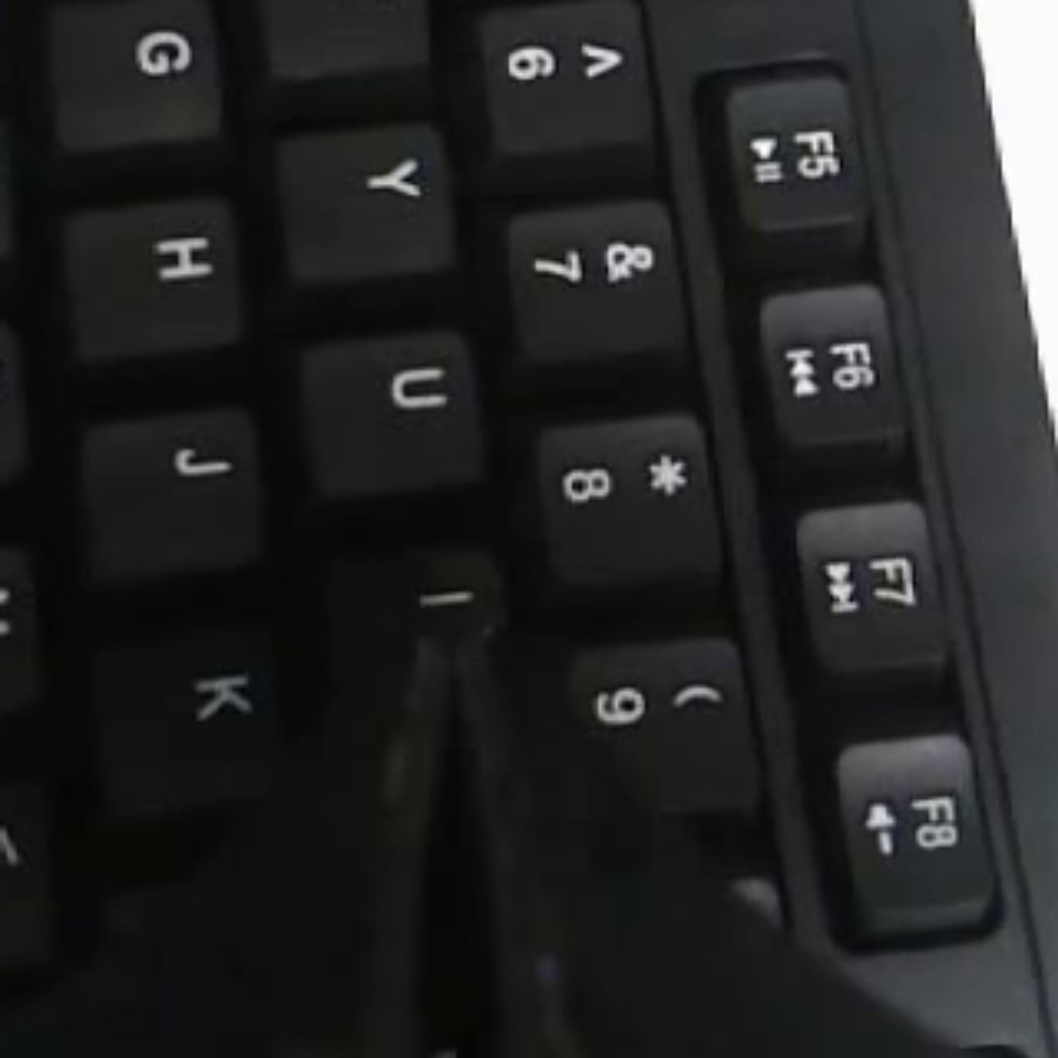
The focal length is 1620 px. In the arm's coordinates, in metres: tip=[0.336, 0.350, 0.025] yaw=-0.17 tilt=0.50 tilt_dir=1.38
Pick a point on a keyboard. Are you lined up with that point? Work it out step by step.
Keyboard: at (147, 176)
Spot straight below the gripper: (440, 821)
Gap right in the image ≈ -0.028 m
Gap up in the image ≈ 0.054 m
Image right, in the arm's axes = (cos(yaw), sin(yaw)) = (cos(-0.17), sin(-0.17)) = (0.986, -0.169)
Image up, in the arm's axes = (-sin(yaw), cos(yaw)) = (0.169, 0.986)
Move = gap right · image right + gap up · image up = -0.028 · (0.986, -0.169) + 0.054 · (0.169, 0.986) = (-0.018, 0.058) m
Goal = tip + move = (0.336, 0.350) + (-0.018, 0.058) = (0.318, 0.408) m
Length of the move = √((-0.018)² + 0.058²) = 0.061 m
Lined up (within 0.02 m)? 0.061 ≥ 0.02, so no
